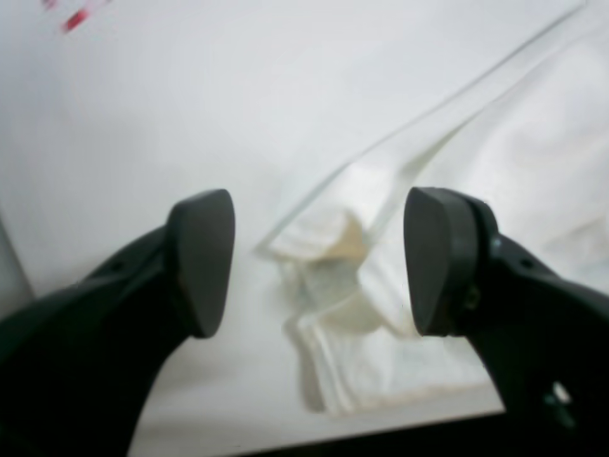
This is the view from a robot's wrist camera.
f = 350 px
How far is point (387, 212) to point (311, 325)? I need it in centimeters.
10 cm
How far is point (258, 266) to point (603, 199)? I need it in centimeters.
23 cm
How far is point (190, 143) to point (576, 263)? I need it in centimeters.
28 cm
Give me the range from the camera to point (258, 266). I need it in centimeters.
27 cm
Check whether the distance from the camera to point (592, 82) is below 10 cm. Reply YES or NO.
NO
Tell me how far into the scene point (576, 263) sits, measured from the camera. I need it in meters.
0.19 m
